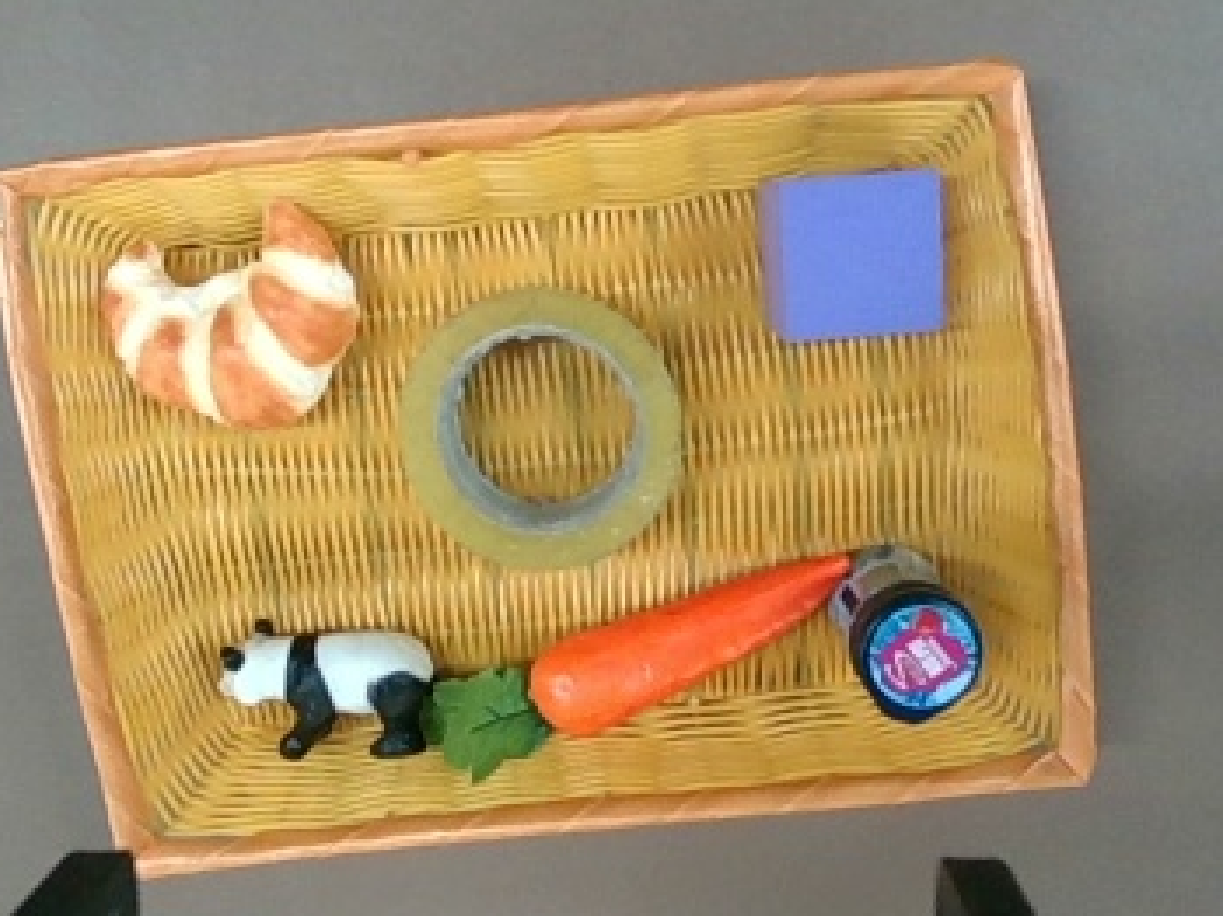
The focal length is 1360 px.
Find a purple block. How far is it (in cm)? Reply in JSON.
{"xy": [847, 239], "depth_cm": 50.3}
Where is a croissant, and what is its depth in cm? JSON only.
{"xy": [242, 351], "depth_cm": 52.4}
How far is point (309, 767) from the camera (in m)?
0.571
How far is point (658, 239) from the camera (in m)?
0.568
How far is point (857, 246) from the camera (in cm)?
50.3
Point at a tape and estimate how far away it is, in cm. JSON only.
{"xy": [515, 533], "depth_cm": 53.4}
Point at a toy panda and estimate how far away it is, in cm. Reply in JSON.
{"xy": [326, 676], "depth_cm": 56.0}
